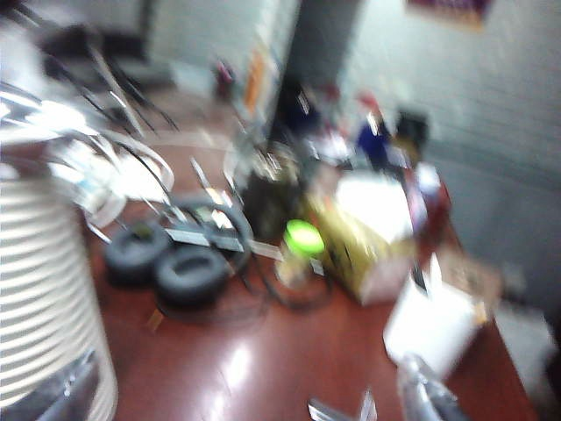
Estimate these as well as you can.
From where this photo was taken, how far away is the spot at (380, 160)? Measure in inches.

50.6 inches.

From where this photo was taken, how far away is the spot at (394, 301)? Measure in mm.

605 millimetres.

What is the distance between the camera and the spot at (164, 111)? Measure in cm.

118.9 centimetres.

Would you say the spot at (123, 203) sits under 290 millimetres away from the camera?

No.

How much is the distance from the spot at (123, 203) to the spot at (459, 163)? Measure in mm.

1416 millimetres.

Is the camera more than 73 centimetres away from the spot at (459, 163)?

Yes.

